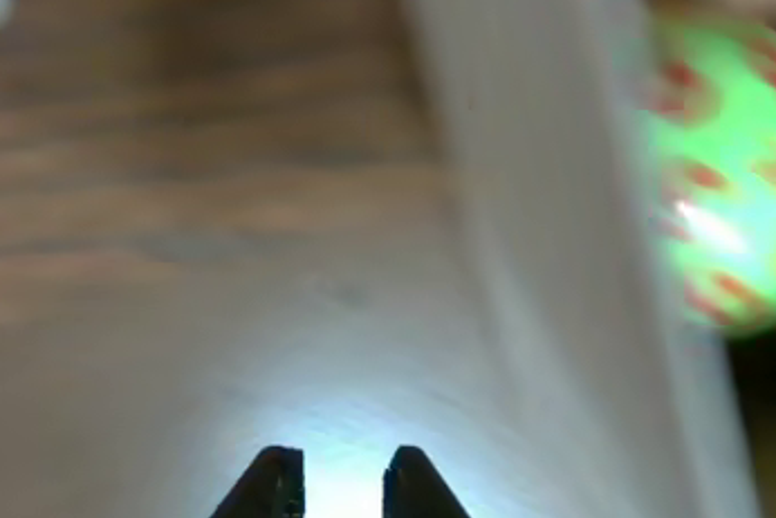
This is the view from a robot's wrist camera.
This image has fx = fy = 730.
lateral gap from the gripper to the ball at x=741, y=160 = Right 69 mm
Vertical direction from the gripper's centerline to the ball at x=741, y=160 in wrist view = Up
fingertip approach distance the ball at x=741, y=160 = 42 mm
